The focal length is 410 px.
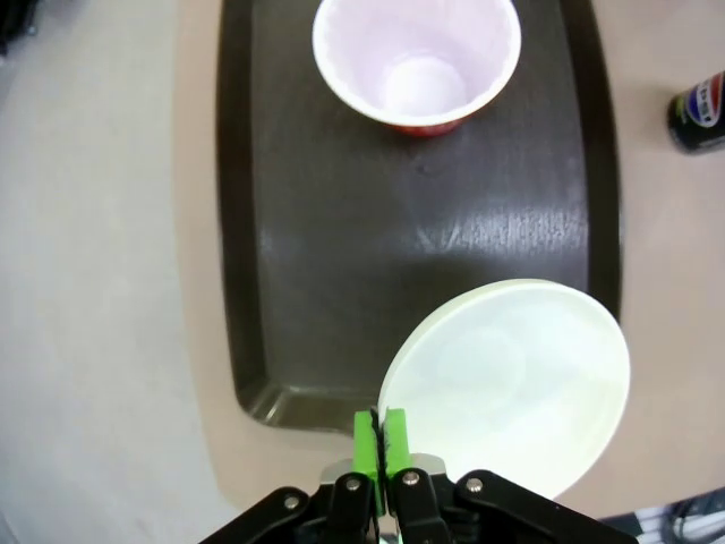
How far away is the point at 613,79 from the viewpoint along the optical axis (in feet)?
0.82

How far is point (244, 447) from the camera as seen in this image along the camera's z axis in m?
0.32

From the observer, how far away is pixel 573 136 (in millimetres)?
261

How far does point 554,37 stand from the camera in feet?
0.82

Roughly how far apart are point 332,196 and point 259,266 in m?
0.07

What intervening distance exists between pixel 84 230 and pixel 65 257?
4.4 centimetres

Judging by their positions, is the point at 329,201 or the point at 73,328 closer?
the point at 329,201

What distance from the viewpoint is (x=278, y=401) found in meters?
0.31

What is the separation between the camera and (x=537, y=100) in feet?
0.85

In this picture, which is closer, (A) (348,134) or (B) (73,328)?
(A) (348,134)

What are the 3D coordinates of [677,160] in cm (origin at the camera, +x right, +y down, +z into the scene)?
(27.0, -10.0, 25.5)

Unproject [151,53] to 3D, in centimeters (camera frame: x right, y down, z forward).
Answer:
(-19.4, -21.8, 32.0)

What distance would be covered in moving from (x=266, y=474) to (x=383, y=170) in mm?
261

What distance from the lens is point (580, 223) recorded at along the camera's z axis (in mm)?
270

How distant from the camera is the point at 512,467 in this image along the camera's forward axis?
0.527 ft

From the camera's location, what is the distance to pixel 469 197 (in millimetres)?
275

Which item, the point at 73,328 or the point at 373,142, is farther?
the point at 73,328

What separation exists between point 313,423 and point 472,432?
0.571 ft

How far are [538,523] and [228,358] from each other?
0.28 metres

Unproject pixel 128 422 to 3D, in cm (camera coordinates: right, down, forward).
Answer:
(-24.2, 15.2, 38.0)
